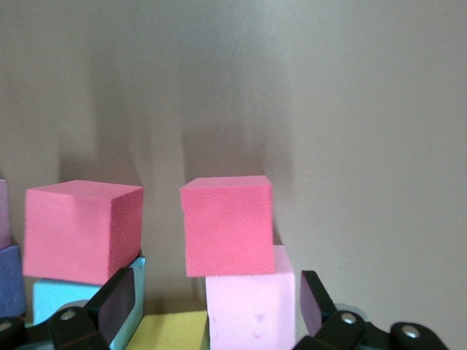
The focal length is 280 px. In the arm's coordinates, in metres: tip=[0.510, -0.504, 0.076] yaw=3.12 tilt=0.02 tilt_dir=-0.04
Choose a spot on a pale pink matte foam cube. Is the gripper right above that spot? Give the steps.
Pale pink matte foam cube: pixel (250, 308)
Where the gripper would land: (219, 274)
Gap right in the picture ≈ 0.020 m
Gap up in the picture ≈ -0.029 m
Picture right, in the arm's axes = (cos(yaw), sin(yaw)) = (cos(3.12), sin(3.12)) = (-1.000, 0.022)
Picture up, in the arm's axes = (-sin(yaw), cos(yaw)) = (-0.022, -1.000)
Move = gap right × picture right + gap up × picture up = 0.020 × (-1.000, 0.022) + (-0.029) × (-0.022, -1.000) = (-0.019, 0.029) m
New position = tip + move = (0.510, -0.504) + (-0.019, 0.029) = (0.491, -0.475) m
Distance to move = √((-0.019)² + 0.029²) = 0.035 m
Lined up (within 0.02 m)? 0.035 ≥ 0.02, so no
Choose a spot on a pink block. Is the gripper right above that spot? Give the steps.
Pink block: pixel (83, 232)
Where the gripper would land: (219, 274)
Gap right in the picture ≈ -0.091 m
Gap up in the picture ≈ 0.025 m
Picture right, in the arm's axes = (cos(yaw), sin(yaw)) = (cos(3.12), sin(3.12)) = (-1.000, 0.022)
Picture up, in the arm's axes = (-sin(yaw), cos(yaw)) = (-0.022, -1.000)
Move = gap right × picture right + gap up × picture up = -0.091 × (-1.000, 0.022) + 0.025 × (-0.022, -1.000) = (0.090, -0.027) m
New position = tip + move = (0.510, -0.504) + (0.090, -0.027) = (0.600, -0.531) m
Distance to move = √(0.090² + (-0.027)²) = 0.094 m
Lined up (within 0.02 m)? 0.094 ≥ 0.02, so no
